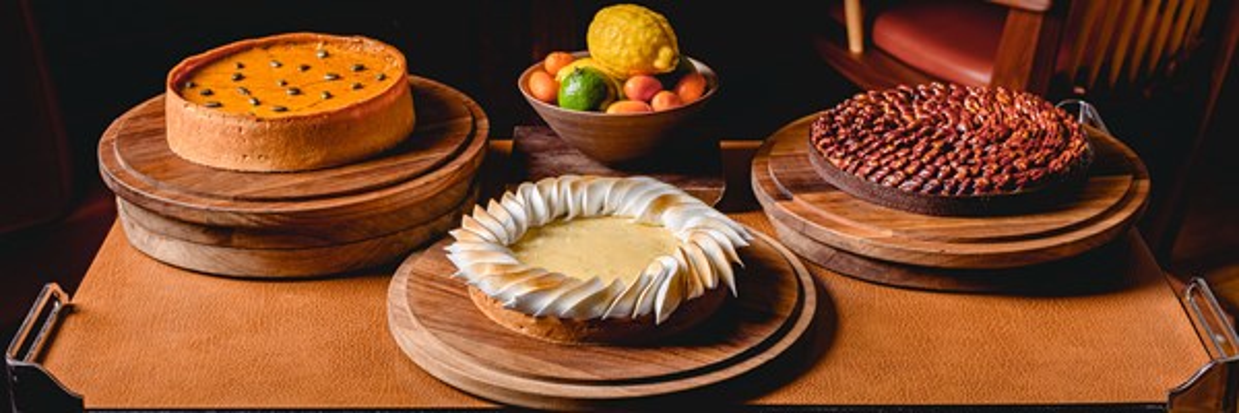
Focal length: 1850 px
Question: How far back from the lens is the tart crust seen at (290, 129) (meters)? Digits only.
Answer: 1.69

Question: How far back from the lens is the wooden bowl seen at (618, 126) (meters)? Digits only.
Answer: 1.77

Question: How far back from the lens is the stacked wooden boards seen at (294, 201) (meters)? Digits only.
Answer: 1.67

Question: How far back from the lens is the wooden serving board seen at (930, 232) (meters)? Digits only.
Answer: 1.67

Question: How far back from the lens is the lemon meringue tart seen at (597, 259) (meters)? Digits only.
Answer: 1.62

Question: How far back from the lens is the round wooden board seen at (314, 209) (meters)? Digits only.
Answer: 1.65

